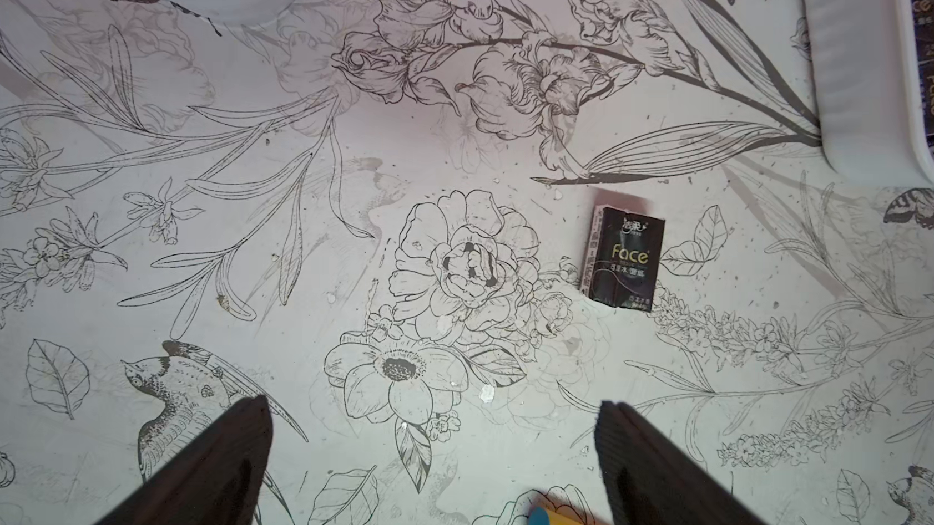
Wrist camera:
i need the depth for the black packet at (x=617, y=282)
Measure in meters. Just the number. 0.253
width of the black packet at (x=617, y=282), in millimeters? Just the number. 48
